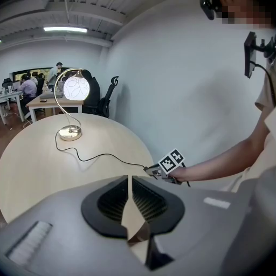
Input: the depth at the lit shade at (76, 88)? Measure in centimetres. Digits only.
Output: 26.7
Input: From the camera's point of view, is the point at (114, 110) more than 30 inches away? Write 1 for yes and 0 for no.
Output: 1
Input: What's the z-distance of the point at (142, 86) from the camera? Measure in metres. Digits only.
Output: 1.028
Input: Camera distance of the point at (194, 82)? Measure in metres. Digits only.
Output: 0.547
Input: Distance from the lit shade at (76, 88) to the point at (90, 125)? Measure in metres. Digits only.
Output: 0.371
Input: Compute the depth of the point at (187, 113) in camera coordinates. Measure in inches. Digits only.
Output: 25.3
